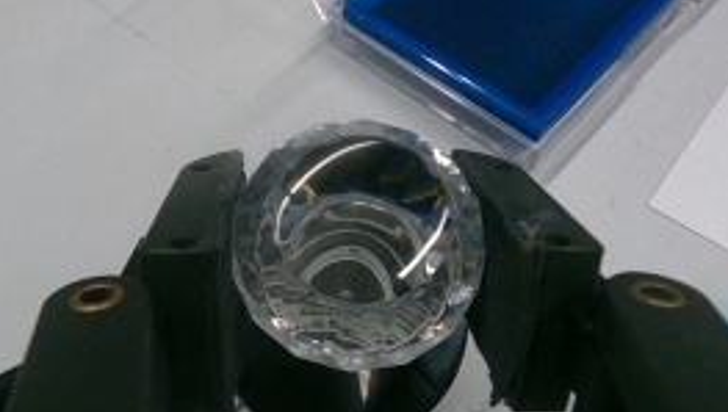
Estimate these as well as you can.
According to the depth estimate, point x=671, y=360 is 6.8 centimeters from the camera.
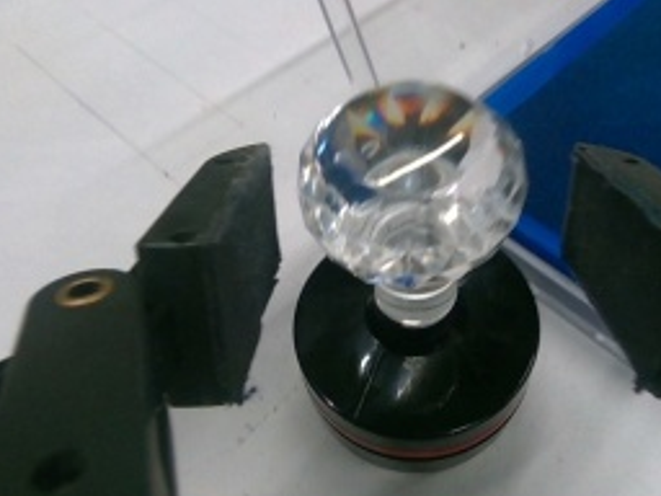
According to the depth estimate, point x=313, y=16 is 22.5 centimeters from the camera.
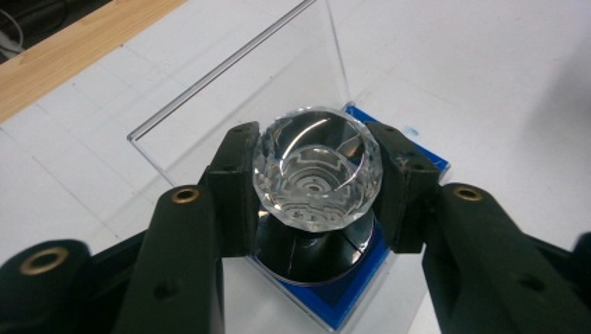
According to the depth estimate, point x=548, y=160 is 22.6 centimeters from the camera.
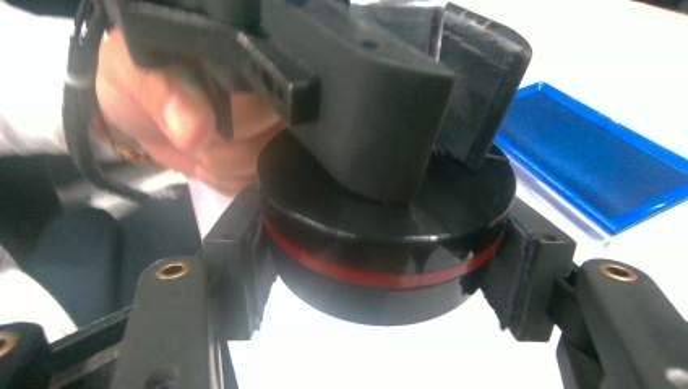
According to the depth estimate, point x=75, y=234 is 30.9 centimeters from the camera.
